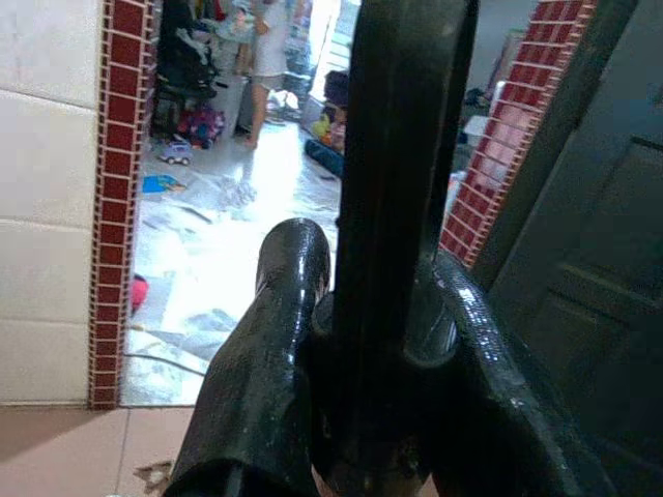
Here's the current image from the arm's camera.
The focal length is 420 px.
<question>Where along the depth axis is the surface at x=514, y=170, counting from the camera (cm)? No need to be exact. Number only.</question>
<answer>103</answer>
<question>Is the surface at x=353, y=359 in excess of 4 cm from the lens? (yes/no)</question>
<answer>Yes.</answer>
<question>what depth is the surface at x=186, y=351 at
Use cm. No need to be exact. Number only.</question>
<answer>124</answer>
